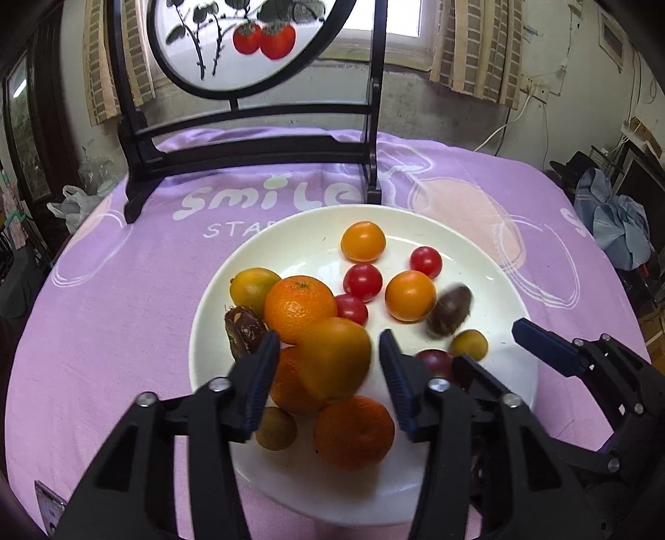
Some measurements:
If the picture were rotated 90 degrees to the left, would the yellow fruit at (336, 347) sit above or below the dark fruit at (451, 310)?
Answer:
below
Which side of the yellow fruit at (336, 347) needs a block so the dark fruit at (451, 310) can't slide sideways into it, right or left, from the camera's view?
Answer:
right
